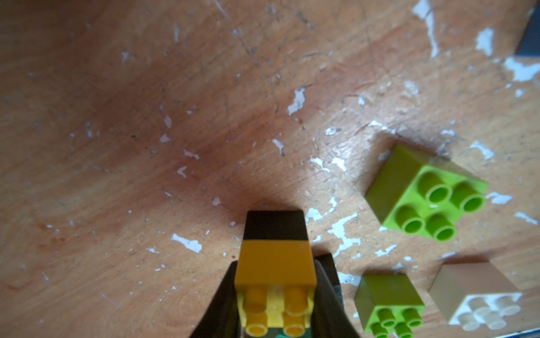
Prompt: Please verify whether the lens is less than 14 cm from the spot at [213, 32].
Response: Yes.

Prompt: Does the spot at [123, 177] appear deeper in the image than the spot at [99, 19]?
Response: Yes.

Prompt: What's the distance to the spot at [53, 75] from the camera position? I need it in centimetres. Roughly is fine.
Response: Roughly 7 cm.

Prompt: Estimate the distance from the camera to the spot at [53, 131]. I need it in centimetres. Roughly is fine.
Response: Roughly 8 cm.

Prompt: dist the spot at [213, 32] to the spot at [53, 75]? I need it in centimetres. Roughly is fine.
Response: Roughly 6 cm.

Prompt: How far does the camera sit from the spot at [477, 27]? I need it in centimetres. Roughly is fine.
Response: Roughly 6 cm.

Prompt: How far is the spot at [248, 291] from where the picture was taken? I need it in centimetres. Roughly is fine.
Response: Roughly 7 cm.

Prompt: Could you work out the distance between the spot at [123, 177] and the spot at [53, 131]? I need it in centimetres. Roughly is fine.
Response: Roughly 3 cm.

